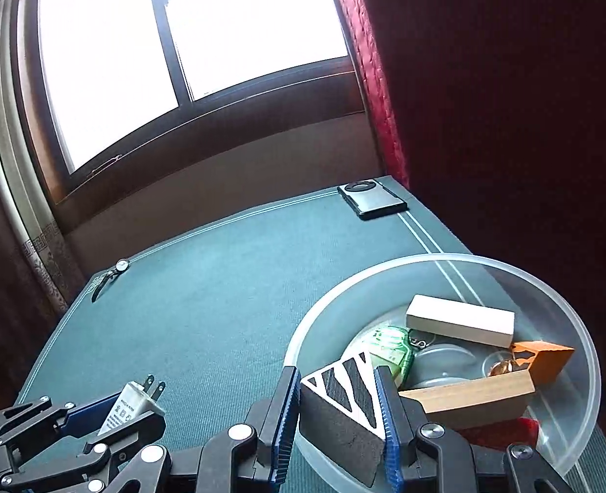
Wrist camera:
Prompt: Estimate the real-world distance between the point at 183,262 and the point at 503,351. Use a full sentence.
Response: Measured in 3D, the distance from the point at 183,262 to the point at 503,351 is 47.7 cm.

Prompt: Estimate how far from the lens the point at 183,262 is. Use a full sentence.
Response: From where the picture was taken, the point at 183,262 is about 49.2 cm away.

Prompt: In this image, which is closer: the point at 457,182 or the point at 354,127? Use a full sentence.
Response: Looking at the point at 457,182 and the point at 354,127, what sits nearer the lens is the point at 457,182.

